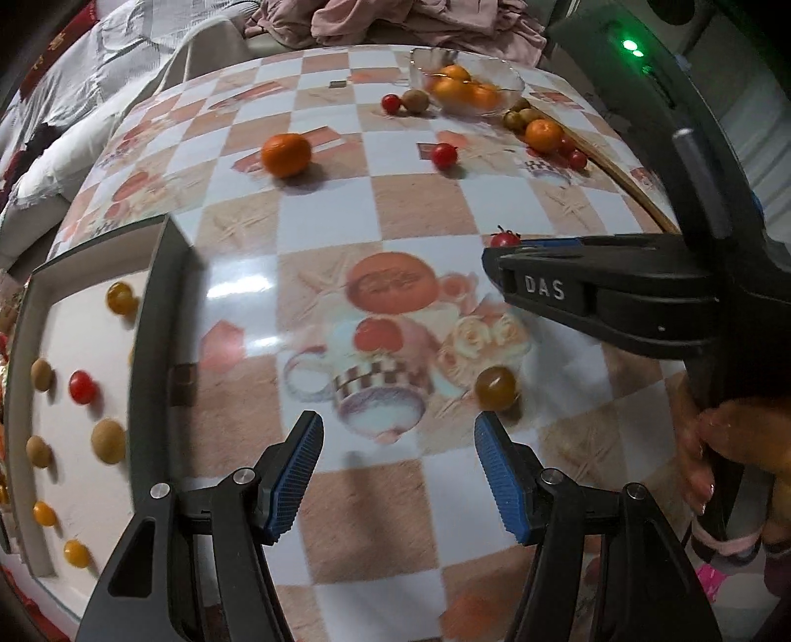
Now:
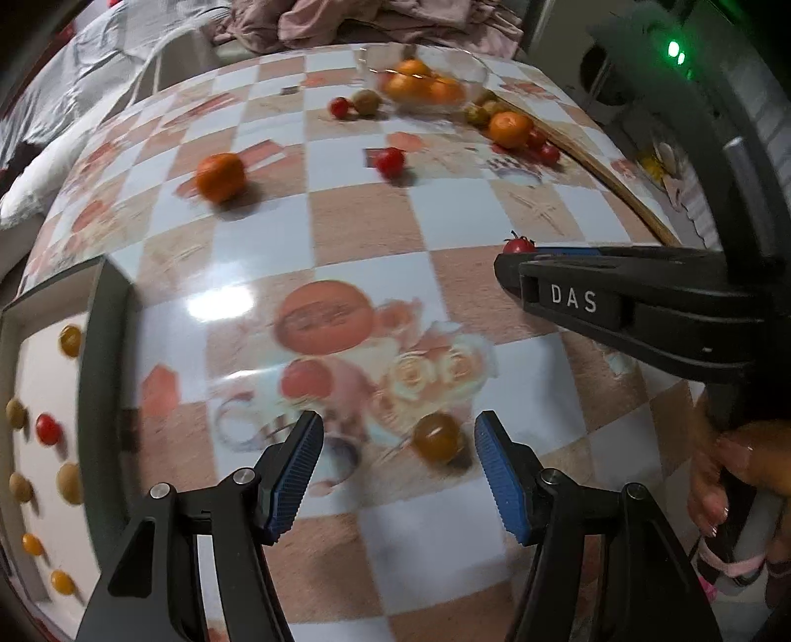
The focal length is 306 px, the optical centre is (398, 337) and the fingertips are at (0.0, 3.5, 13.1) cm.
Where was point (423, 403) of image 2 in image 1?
[482, 360]
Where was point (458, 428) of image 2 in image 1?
[514, 380]
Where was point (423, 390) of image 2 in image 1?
[481, 349]
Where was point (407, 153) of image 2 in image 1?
[458, 150]
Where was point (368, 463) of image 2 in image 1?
[433, 412]
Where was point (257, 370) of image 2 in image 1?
[330, 326]
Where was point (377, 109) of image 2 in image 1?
[426, 108]
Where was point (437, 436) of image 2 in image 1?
[498, 384]
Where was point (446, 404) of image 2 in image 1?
[500, 362]
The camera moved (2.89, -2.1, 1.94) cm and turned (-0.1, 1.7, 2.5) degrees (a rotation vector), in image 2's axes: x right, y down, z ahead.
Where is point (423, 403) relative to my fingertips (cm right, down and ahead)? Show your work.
Match in image 1: (482, 360)
Lens distortion: small
Corrected for the turn = (482, 360) rotated by (0.1, -1.7, -2.5) degrees = (473, 356)
Shift in x = 473 − 423 = 50 px
Pixels from centre = 473 − 398 = 75 px
Depth = (focal length × move right − pixels from centre × move ahead) / shift = (306 × 2.89 − 75 × 1.94) / 50 = (884.34 − 145.5) / 50 = 738.84 / 50 = 14.8 cm
Right of the camera = (x − centre x) × depth / focal length = (423 − 398) × 14.8 / 306 = 1.2 cm
Down from the camera = (y − centre y) × depth / focal length = (403 − 337) × 14.8 / 306 = 3.2 cm
Offset = (right, down, depth) − fingertips = (1.2, 3.2, 14.8) − (0.0, 3.5, 13.1) = (1.2, -0.3, 1.7) cm
Is that point where the fingertips would close? no
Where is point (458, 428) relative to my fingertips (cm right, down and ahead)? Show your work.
Match in image 1: (514, 380)
Lens distortion: small
Corrected for the turn = (514, 380) rotated by (0.1, -1.7, -2.5) degrees = (505, 374)
Shift in y = 374 − 428 = -54 px
Pixels from centre = 374 − 337 = 37 px
Depth = (focal length × move down − pixels from centre × move ahead) / shift = (306 × (-2.1) − 37 × 1.94) / (-54) = (-642.6 − 71.78) / (-54) = -714.38 / (-54) = 13.2 cm
Right of the camera ≈ 2.7 cm
Down from the camera ≈ 4.1 cm
Offset = (right, down, depth) − fingertips = (2.7, 4.1, 13.2) − (0.0, 3.5, 13.1) = (2.7, 0.6, 0.1) cm
Is that point where the fingertips would close? maybe
